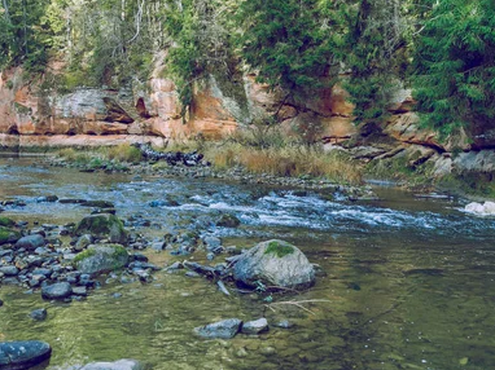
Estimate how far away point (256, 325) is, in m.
4.156
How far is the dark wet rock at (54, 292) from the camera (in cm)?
487.9
